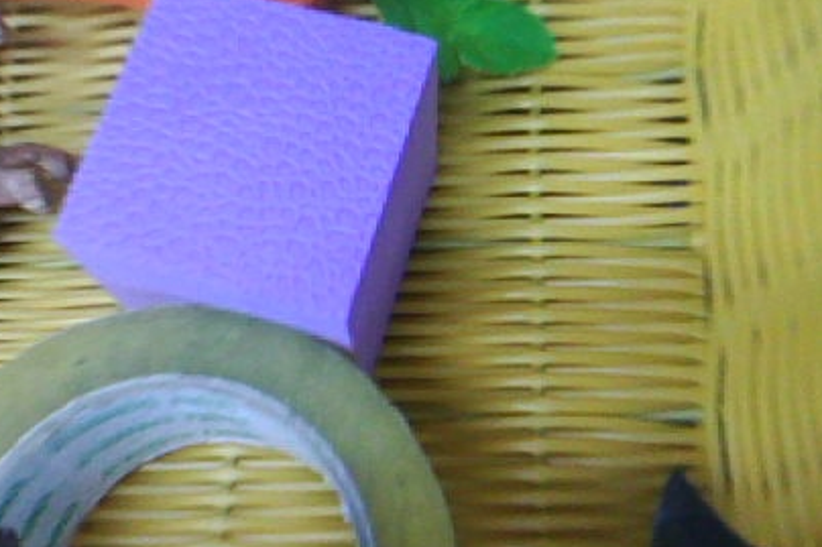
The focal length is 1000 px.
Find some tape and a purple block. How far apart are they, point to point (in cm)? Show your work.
Tape: at (127, 389), depth ≈ 20.0 cm
Purple block: at (257, 171), depth ≈ 19.1 cm
Offset across the image ≈ 5.0 cm
Depth offset = 20.0 - 19.1 = 0.9 cm
Distance = √(offset across the image² + depth offset²) = √(5.0² + 0.9²) = 5.1 cm
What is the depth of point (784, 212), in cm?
20.6
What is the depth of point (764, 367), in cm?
20.7
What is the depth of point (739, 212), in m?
0.22
